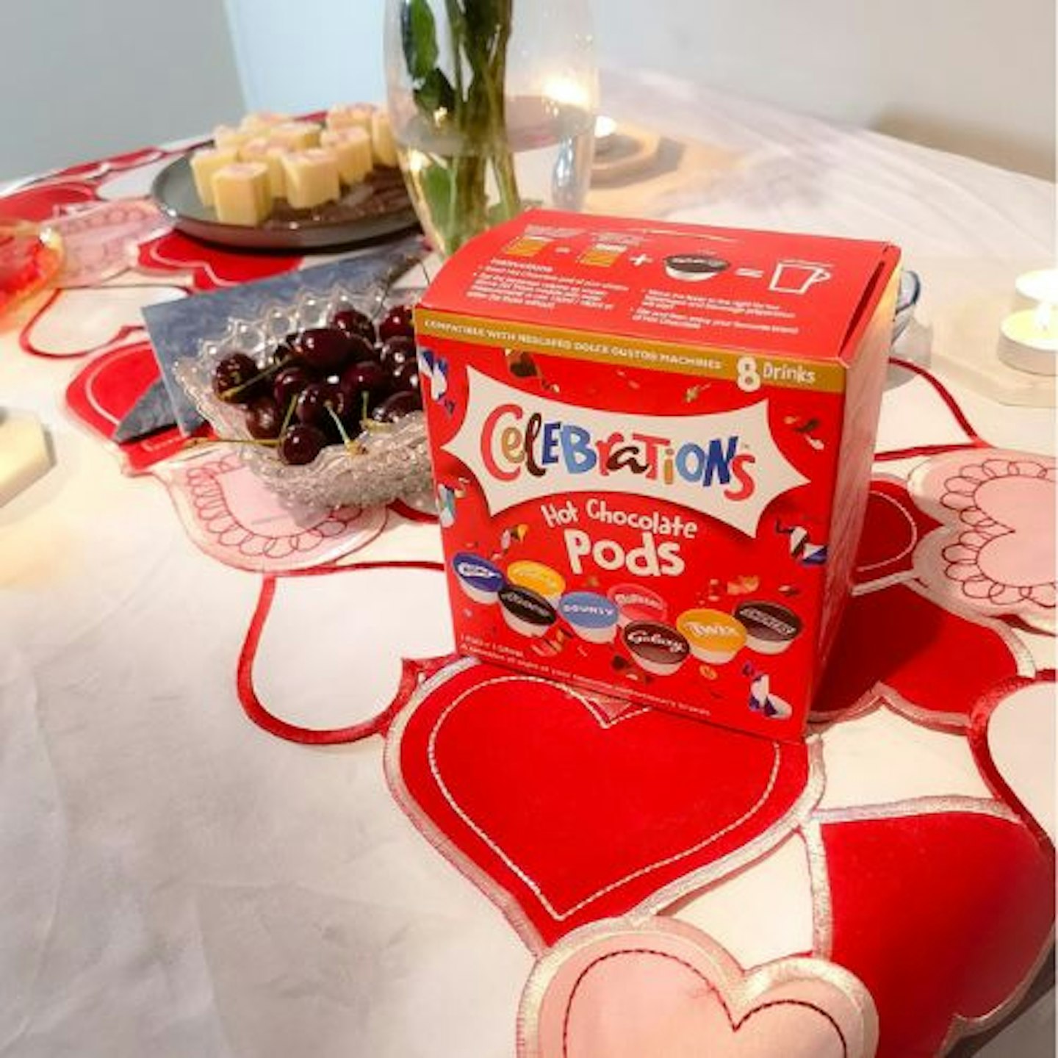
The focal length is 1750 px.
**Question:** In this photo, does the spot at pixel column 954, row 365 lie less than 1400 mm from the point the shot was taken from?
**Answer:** yes

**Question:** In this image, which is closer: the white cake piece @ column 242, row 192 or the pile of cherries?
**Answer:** the pile of cherries

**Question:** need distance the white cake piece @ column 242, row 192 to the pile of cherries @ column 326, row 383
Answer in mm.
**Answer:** 293 mm

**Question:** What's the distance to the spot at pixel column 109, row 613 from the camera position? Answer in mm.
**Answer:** 752 mm

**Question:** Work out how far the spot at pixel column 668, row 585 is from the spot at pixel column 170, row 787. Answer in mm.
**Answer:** 206 mm

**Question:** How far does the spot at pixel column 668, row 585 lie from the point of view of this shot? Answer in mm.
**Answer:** 654 mm

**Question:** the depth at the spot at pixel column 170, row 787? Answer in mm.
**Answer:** 673 mm

